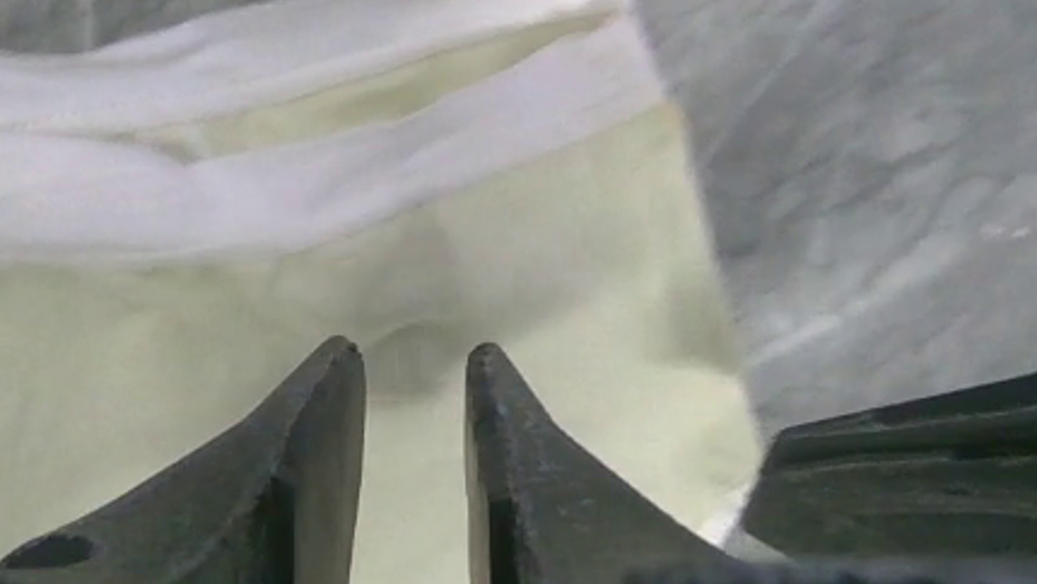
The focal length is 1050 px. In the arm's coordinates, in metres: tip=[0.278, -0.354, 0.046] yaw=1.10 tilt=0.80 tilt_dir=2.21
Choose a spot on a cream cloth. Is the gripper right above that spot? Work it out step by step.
Cream cloth: at (47, 244)
Where the gripper would land: (352, 311)
Error right in the picture ≈ -0.046 m
Error up in the picture ≈ 0.014 m
Picture right, in the arm's axes = (cos(yaw), sin(yaw)) = (cos(1.10), sin(1.10)) = (0.454, 0.891)
Picture up, in the arm's axes = (-sin(yaw), cos(yaw)) = (-0.891, 0.454)
Move = error right × picture right + error up × picture up = -0.046 × (0.454, 0.891) + 0.014 × (-0.891, 0.454) = (-0.033, -0.035) m
New position = tip + move = (0.278, -0.354) + (-0.033, -0.035) = (0.245, -0.389) m
Length of the move = √((-0.033)² + (-0.035)²) = 0.048 m
Lined up (within 0.02 m)? 0.048 ≥ 0.02, so no
